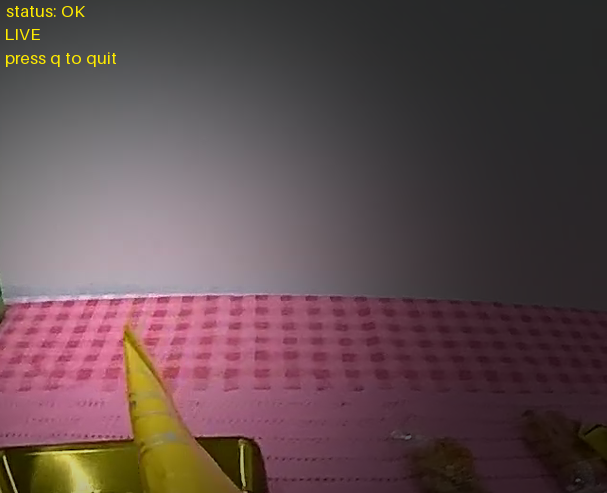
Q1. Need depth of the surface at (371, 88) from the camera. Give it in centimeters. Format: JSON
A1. {"value_cm": 54.0}

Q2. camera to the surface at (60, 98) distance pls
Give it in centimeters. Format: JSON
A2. {"value_cm": 52.5}

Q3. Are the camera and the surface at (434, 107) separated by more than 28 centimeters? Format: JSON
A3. {"value": true}

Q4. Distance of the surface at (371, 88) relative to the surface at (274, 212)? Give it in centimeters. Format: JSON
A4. {"value_cm": 15.7}

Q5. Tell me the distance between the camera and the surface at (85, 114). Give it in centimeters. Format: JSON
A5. {"value_cm": 53.4}

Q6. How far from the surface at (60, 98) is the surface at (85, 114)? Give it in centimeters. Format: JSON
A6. {"value_cm": 3.0}

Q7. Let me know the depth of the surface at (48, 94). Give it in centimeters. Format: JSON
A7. {"value_cm": 52.3}

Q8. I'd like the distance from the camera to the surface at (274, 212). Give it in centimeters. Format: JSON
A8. {"value_cm": 58.2}

